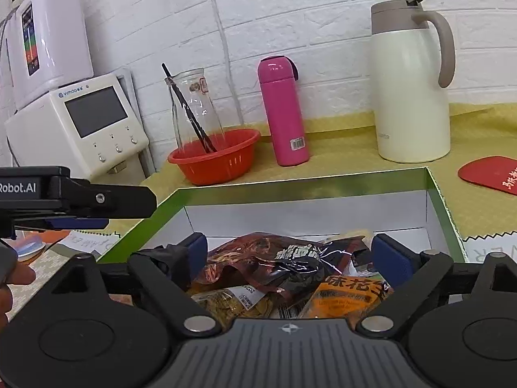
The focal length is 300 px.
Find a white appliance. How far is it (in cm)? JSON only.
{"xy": [46, 31], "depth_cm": 49.5}
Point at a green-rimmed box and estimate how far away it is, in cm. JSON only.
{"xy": [401, 202], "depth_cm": 28.1}
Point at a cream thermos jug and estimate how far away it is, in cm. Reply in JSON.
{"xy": [410, 72], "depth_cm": 42.0}
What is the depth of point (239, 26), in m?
0.588
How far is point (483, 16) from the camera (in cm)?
44.1
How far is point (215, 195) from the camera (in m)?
0.333
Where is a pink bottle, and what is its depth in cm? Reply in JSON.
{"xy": [277, 72], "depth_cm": 51.6}
